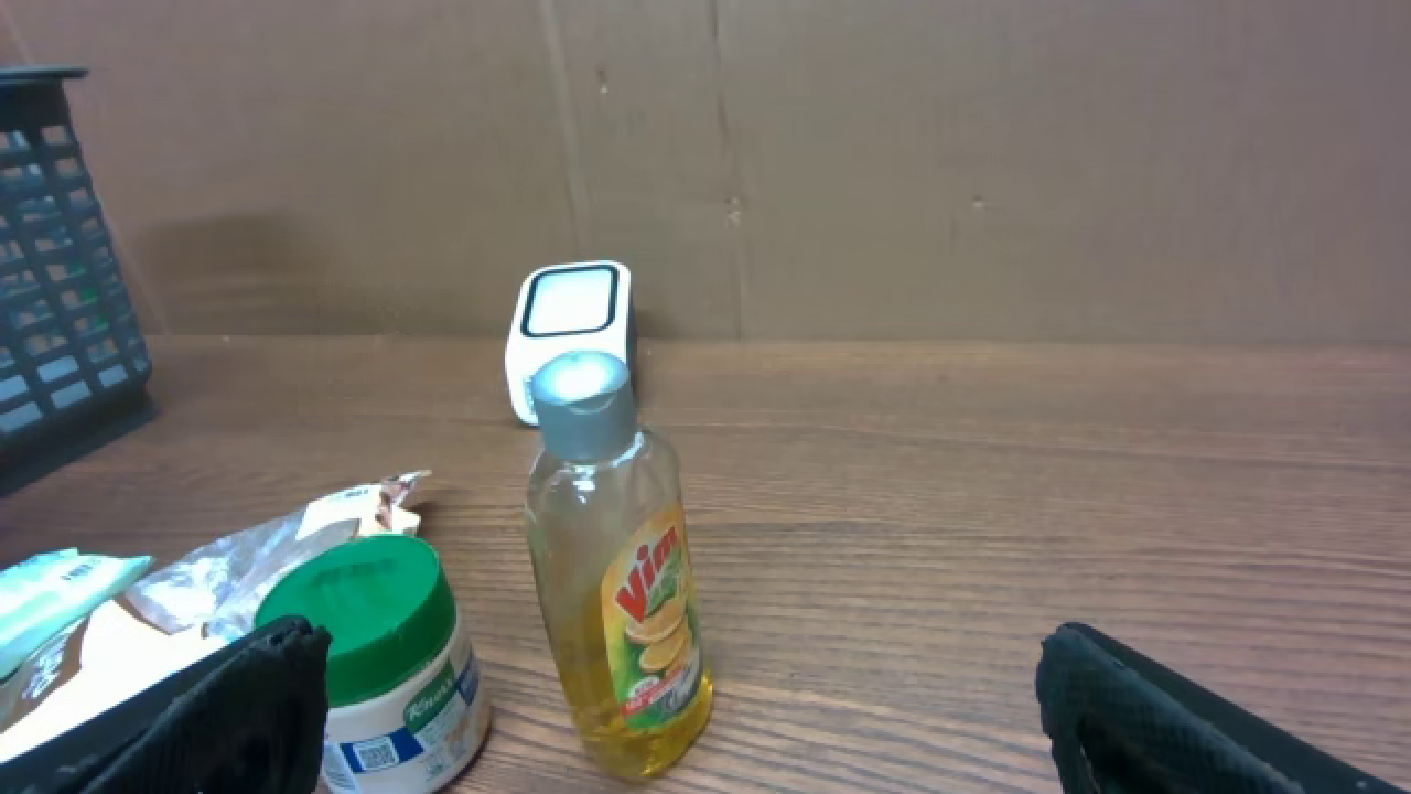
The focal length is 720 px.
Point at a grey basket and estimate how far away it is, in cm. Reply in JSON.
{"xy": [76, 365], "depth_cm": 55.7}
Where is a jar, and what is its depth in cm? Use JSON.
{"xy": [369, 592], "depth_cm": 26.0}
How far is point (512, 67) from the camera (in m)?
0.597
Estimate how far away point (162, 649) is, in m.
0.328
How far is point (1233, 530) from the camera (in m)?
0.357
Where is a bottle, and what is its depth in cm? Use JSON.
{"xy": [605, 521], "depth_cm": 22.4}
